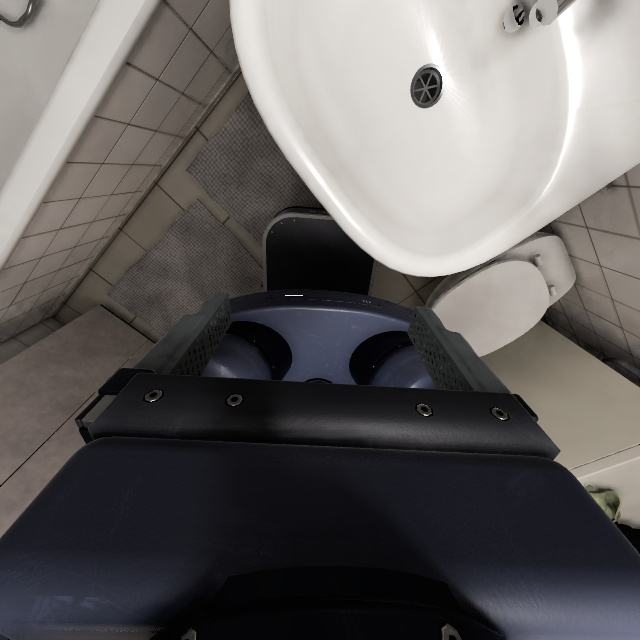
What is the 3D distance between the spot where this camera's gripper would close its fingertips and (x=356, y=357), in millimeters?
350

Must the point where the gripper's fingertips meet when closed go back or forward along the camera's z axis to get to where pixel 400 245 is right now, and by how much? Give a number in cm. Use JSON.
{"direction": "forward", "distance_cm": 31.8}

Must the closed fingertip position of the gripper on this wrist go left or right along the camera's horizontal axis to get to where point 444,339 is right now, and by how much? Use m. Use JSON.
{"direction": "right", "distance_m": 0.059}

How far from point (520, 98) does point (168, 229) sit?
1.344 metres

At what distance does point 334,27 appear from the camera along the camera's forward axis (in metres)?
0.404

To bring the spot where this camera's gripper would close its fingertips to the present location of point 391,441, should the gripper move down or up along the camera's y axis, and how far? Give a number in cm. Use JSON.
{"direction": "down", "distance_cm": 3.2}

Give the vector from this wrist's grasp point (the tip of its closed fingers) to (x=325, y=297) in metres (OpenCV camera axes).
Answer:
(0.009, -0.038, 0.332)

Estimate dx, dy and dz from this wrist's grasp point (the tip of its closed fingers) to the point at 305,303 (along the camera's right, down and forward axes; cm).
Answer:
(-2.7, -2.6, 30.8)

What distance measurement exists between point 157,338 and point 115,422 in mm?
1784

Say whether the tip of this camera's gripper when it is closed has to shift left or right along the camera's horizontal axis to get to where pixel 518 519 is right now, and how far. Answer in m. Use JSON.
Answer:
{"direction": "right", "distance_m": 0.035}

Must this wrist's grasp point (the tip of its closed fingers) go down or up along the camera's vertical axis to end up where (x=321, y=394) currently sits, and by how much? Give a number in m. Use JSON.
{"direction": "down", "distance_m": 0.024}

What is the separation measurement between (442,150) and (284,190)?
32.86 inches

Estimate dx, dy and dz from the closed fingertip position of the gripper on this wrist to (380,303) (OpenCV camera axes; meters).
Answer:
(0.116, -0.028, 0.347)

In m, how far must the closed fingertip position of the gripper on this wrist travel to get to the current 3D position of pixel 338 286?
1.001

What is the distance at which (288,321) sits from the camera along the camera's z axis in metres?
0.477

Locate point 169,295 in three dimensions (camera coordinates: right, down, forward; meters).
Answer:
(-0.818, -0.133, 1.440)

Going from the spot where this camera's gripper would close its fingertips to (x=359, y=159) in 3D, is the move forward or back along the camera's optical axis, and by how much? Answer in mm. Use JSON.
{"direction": "forward", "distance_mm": 316}

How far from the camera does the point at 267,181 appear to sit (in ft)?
3.837

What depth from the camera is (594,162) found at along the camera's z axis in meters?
0.409

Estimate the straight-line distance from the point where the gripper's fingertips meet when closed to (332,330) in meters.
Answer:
0.324
